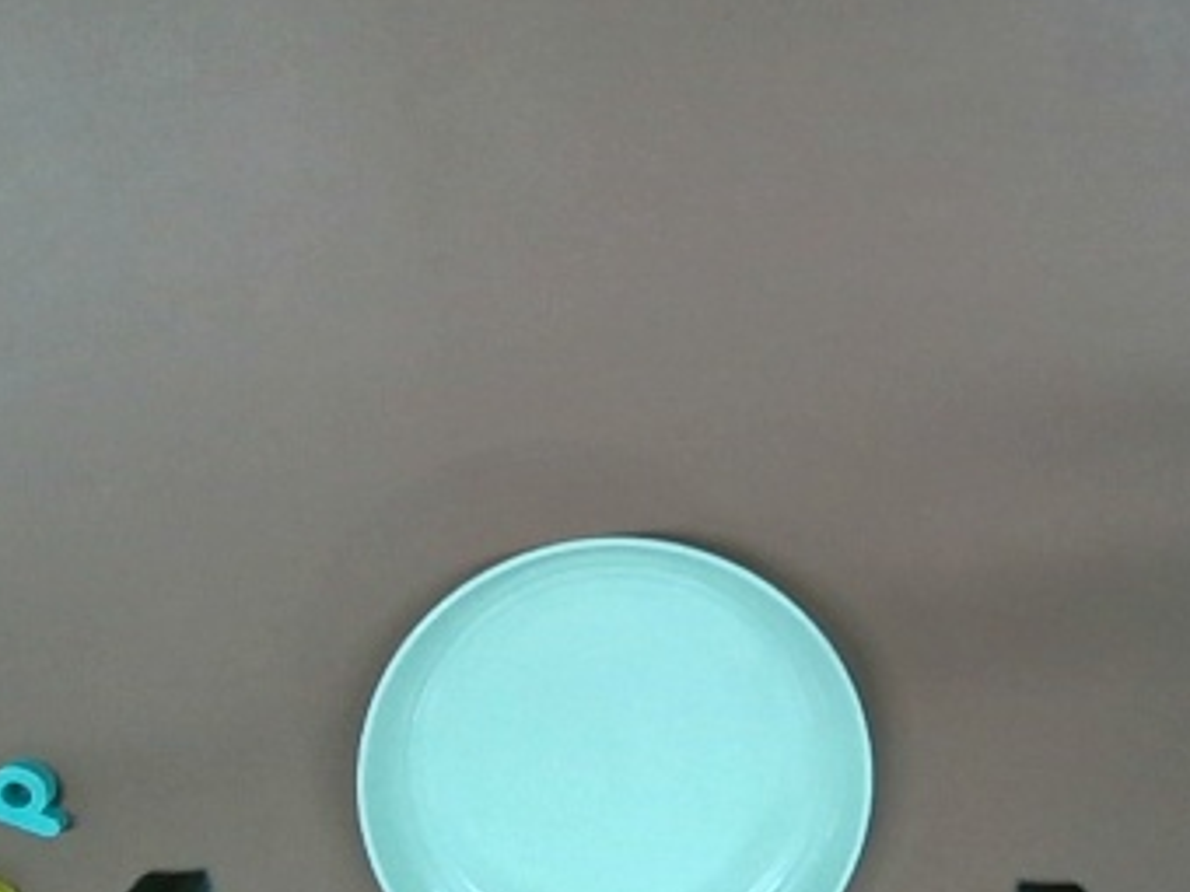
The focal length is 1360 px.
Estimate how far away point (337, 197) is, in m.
0.510
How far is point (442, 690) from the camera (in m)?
0.530
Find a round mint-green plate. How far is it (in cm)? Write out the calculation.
Pixel: (617, 743)
Edges: (358, 781), (869, 781)
Apparent size = 869 - 358 = 511 px
Physical size ≈ 19.7 cm
Depth = focal length × physical size / apparent size = 1360 × 19.7 / 511 = 52.4 cm
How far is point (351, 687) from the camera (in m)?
0.537
